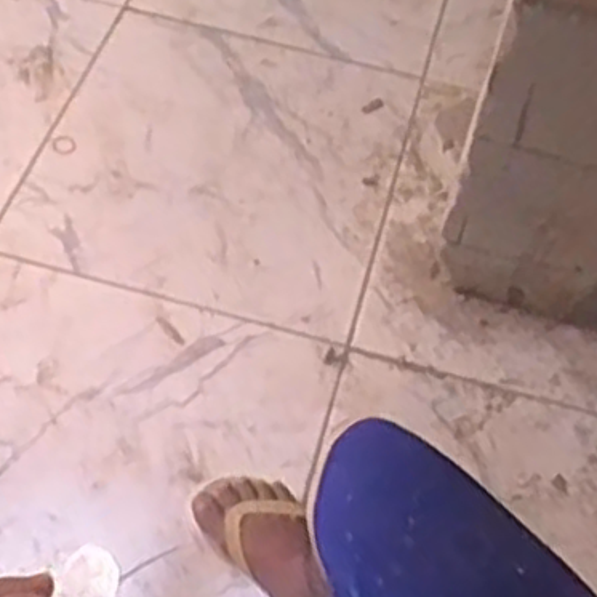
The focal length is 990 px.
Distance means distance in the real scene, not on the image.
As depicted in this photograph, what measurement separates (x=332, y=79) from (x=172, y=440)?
2.076 ft

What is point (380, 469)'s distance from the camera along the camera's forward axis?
640 mm

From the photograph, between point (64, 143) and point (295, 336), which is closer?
point (295, 336)

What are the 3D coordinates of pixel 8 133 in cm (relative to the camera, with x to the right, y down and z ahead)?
(-42.3, -24.2, 143.5)

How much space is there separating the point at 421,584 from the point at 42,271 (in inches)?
33.54

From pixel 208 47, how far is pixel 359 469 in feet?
3.390

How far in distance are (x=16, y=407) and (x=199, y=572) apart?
0.981 ft

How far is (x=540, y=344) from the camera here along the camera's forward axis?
1292mm

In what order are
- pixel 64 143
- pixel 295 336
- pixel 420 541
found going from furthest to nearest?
pixel 64 143 > pixel 295 336 > pixel 420 541

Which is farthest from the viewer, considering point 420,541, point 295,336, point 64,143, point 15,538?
point 64,143

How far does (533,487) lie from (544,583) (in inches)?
24.16

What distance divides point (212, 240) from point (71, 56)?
407mm

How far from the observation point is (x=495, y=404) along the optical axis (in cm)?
125.8

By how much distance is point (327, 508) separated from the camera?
0.642 meters

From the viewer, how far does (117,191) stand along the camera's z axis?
1388 millimetres

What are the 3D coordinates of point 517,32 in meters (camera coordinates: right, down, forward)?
(0.209, -0.253, 0.913)

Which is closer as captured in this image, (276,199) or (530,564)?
(530,564)

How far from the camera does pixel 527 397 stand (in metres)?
1.264

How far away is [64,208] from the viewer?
1378mm

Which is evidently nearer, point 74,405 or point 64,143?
point 74,405

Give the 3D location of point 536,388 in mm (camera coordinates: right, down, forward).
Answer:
(305, 113, 1269)

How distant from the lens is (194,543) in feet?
3.740

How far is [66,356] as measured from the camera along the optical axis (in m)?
1.250
